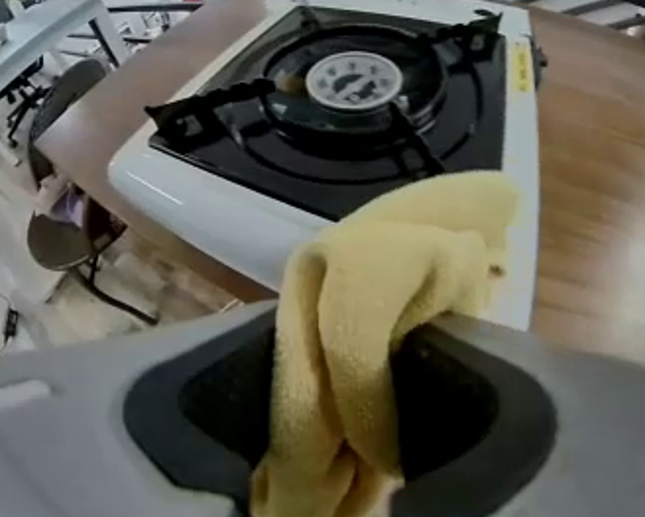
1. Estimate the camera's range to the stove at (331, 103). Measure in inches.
Maybe 7in.
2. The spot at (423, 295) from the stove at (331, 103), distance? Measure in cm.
Looks like 14cm.
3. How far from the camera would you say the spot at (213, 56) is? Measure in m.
The spot at (213, 56) sits about 0.35m away.
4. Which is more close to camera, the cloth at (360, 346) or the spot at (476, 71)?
Pretty sure it's the cloth at (360, 346).
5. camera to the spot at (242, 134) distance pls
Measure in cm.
The depth is 17cm.
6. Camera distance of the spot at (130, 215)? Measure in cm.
Somewhere near 26cm.
